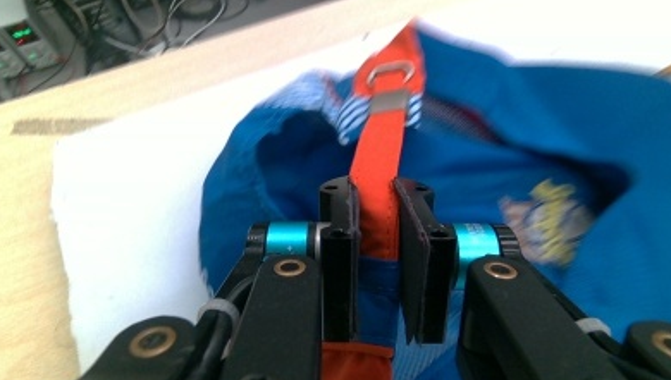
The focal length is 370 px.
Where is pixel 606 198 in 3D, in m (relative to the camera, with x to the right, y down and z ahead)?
(0.123, 0.004, 0.168)

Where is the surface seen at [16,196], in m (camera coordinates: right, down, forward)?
(-0.176, 0.004, 0.205)

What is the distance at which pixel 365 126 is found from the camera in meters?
0.153

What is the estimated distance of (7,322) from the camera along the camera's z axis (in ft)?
0.555

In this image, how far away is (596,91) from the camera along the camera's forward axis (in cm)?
17.8

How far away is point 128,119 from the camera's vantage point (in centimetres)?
20.9

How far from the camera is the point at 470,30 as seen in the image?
246 millimetres

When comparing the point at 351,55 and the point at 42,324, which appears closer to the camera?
the point at 42,324

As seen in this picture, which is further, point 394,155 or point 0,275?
point 0,275

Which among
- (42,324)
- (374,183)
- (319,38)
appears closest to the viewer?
(374,183)

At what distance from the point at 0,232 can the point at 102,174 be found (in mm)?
63

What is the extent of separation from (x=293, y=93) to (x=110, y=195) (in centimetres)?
10.5

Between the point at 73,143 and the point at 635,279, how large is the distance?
0.865ft

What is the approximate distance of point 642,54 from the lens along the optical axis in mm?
232

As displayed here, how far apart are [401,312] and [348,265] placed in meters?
0.025

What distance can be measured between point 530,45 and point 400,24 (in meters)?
0.091

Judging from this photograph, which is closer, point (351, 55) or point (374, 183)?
point (374, 183)

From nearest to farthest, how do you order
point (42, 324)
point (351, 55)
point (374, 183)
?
point (374, 183) → point (42, 324) → point (351, 55)

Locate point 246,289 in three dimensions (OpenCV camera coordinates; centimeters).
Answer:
(-1.7, 1.9, 7.2)

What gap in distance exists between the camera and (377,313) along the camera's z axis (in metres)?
0.094

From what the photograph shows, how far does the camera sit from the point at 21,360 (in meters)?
0.160

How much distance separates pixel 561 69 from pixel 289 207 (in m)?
0.149

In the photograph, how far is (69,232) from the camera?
6.86 inches
